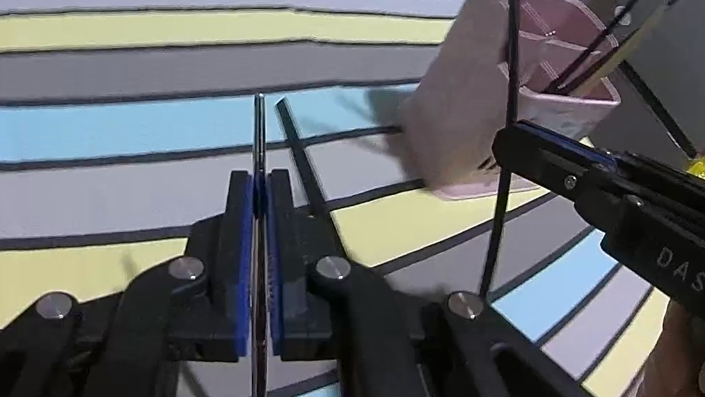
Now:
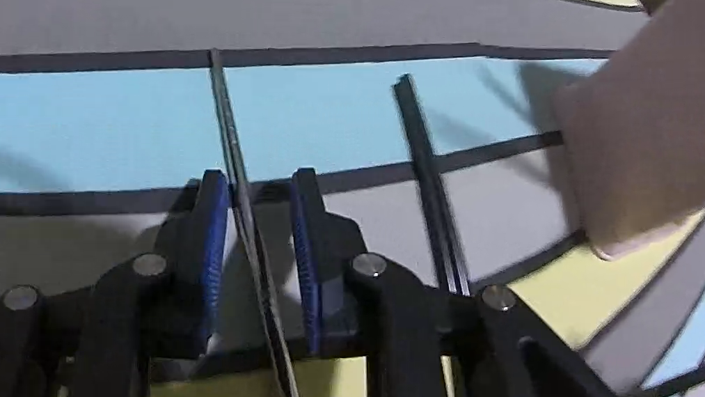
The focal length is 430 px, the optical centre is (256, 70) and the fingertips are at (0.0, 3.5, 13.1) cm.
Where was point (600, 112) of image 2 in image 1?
[420, 108]
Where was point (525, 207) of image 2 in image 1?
[367, 165]
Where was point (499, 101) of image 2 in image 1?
[351, 112]
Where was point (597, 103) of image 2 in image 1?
[418, 104]
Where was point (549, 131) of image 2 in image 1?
[388, 125]
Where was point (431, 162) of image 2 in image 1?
[298, 143]
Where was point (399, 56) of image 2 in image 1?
[280, 90]
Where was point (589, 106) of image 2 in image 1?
[414, 107]
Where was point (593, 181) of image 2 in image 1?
[426, 152]
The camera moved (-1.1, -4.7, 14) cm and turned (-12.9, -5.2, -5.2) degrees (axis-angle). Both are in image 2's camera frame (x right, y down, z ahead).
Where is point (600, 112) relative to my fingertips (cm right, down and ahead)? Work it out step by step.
Same point in image 1: (420, 108)
Lens distortion: too large to triangulate
Depth by eye ≈ 15.4 cm
Right of the camera ≈ 16.3 cm
Down from the camera ≈ 2.0 cm
Offset = (right, down, depth) − fingertips = (16.3, 2.0, 15.4) − (0.0, 3.5, 13.1) = (16.3, -1.5, 2.3) cm
Between the fingers? no
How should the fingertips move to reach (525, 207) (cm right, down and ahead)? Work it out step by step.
Same point in image 1: (367, 165)
Lens distortion: too large to triangulate
Depth by eye ≈ 14.4 cm
Right of the camera ≈ 11.0 cm
Down from the camera ≈ 5.6 cm
Offset = (right, down, depth) − fingertips = (11.0, 5.6, 14.4) − (0.0, 3.5, 13.1) = (11.0, 2.1, 1.3) cm
Between the fingers? no
